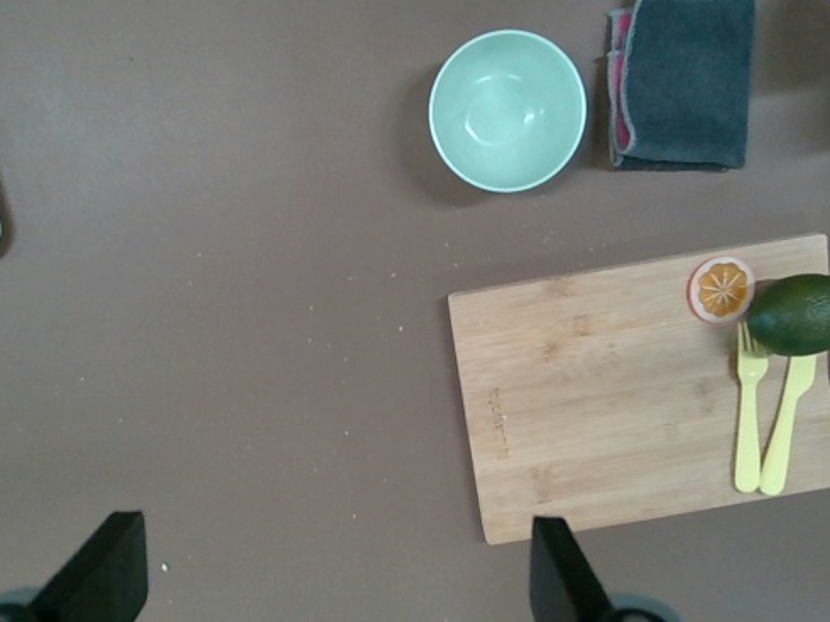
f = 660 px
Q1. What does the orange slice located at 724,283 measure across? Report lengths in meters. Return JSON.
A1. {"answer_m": 0.057}

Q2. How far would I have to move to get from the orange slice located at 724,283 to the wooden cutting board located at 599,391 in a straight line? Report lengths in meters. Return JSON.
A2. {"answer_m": 0.140}

